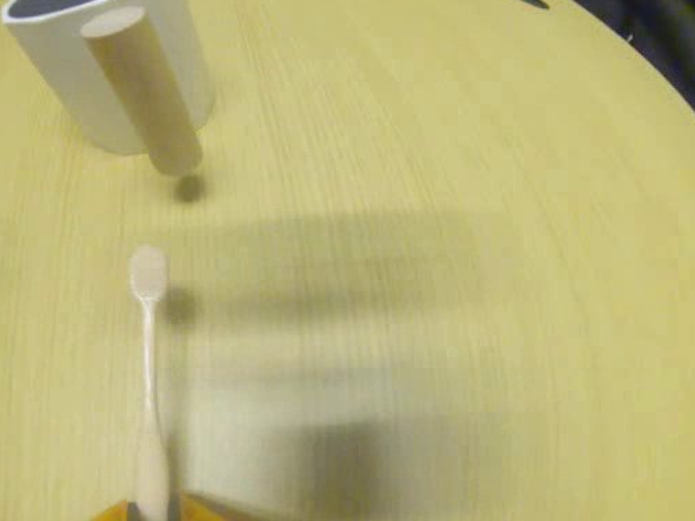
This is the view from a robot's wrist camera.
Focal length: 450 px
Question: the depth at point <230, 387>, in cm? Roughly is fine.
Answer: Point <230, 387> sits about 15 centimetres away.

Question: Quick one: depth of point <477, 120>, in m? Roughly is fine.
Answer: Point <477, 120> sits about 0.24 metres away.

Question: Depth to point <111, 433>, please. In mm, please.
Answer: 138 millimetres or so.

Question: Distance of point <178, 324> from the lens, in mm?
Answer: Its depth is about 163 millimetres.

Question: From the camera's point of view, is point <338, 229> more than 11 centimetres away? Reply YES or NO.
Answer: YES

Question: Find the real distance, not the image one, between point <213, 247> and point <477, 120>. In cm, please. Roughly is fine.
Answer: Best guess: 17 centimetres.

